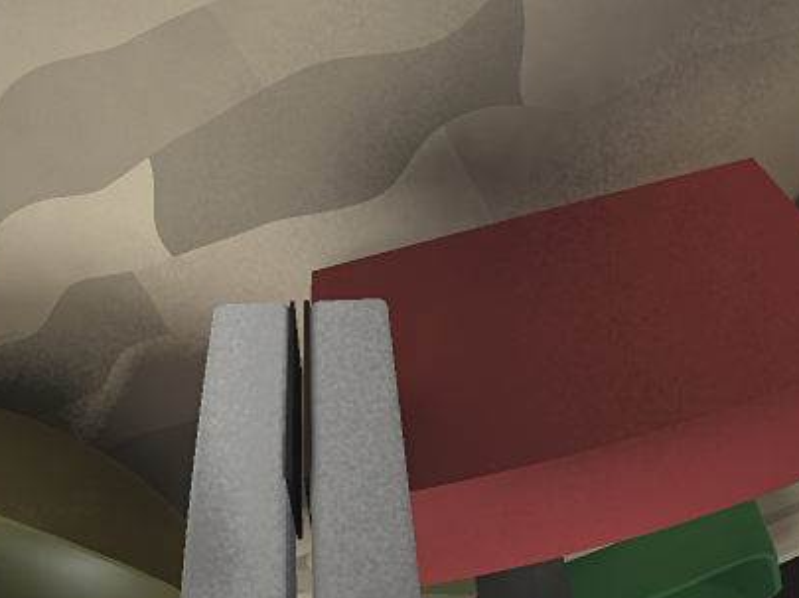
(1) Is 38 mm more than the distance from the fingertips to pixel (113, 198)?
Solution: Nope.
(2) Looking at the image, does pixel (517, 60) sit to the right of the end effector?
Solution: Yep.
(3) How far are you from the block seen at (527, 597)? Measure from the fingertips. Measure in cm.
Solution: About 18.7 cm from the block seen at (527, 597).
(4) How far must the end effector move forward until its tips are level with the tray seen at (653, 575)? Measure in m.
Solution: It's 0.010 m.
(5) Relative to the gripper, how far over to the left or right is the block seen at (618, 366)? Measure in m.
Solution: Approximately 0.055 m to the right.
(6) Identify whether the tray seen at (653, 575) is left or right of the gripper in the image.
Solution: The answer is right.
